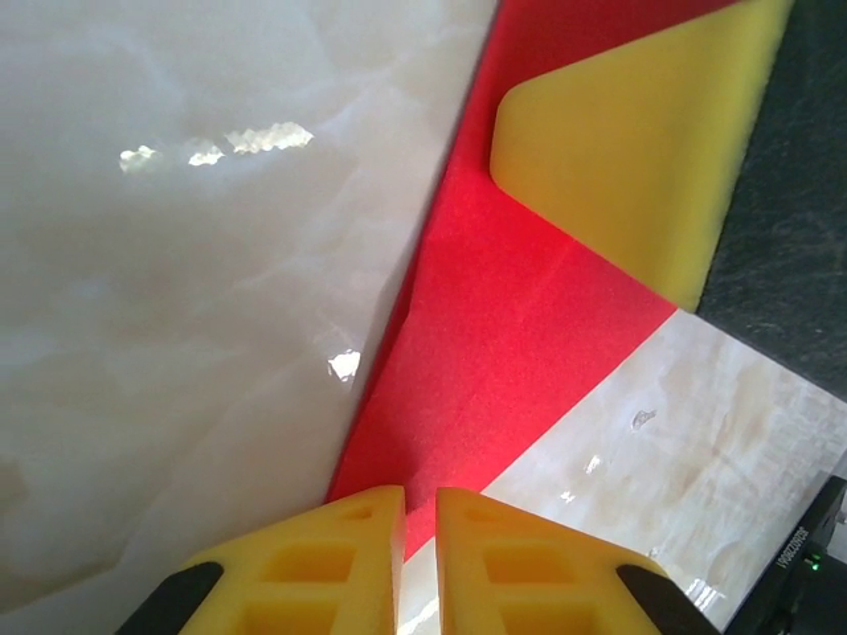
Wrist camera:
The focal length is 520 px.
Which way, and how far, should the hand shift sideways to be centered on the red paper seen at (490, 344)?
0.013 meters right
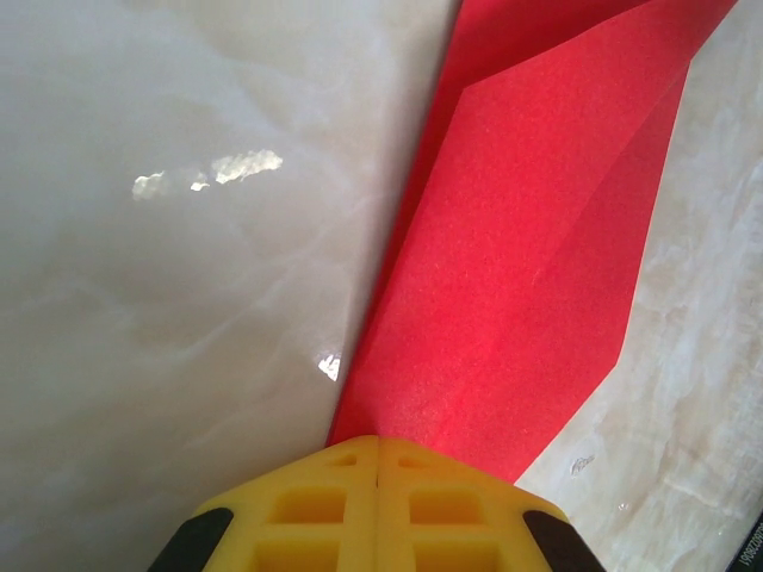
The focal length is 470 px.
Which way, and how far, should the hand shift sideways to be centered on the paper seen at (525, 240)?
0.033 meters right
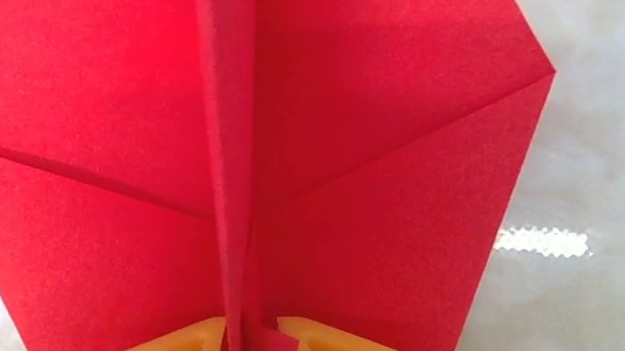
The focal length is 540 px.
Which way, and how far, should the hand shift sideways to be centered on the paper plane seen at (378, 81)?
0.021 meters right
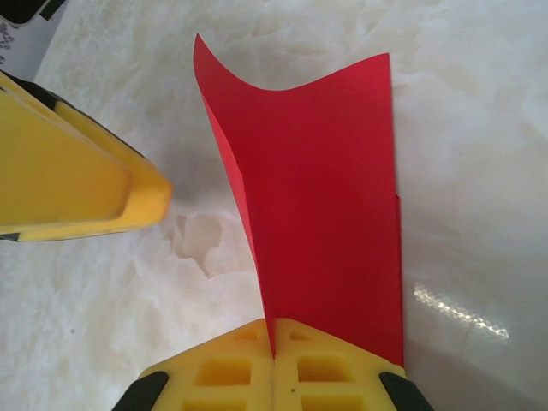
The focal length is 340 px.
Which way, and how far, should the hand shift sideways to be centered on the strip seen at (317, 213)?
0.015 meters right
